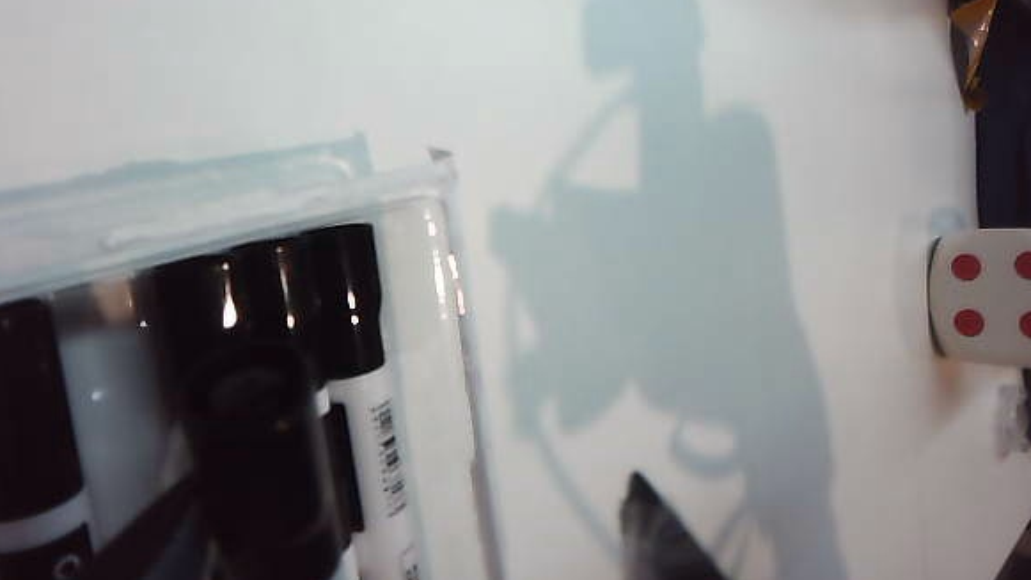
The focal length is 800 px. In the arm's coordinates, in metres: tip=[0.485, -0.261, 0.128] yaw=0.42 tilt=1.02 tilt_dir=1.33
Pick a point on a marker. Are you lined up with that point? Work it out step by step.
Marker: pixel (9, 373)
Going straight down, the gripper lands at: (219, 465)
Offset right in the image: about -0.028 m
Offset up in the image: about 0.014 m
Image right, in the arm's axes = (cos(yaw), sin(yaw)) = (cos(0.42), sin(0.42)) = (0.913, 0.408)
Image up, in the arm's axes = (-sin(yaw), cos(yaw)) = (-0.408, 0.913)
Move = offset right * image right + offset up * image up = -0.028 * (0.913, 0.408) + 0.014 * (-0.408, 0.913) = (-0.031, 0.001) m
Goal = tip + move = (0.485, -0.261) + (-0.031, 0.001) = (0.454, -0.260) m
Length of the move = sqrt((-0.031)^2 + 0.001^2) = 0.031 m
Lined up (within 0.02 m)? 0.031 >= 0.02, so no
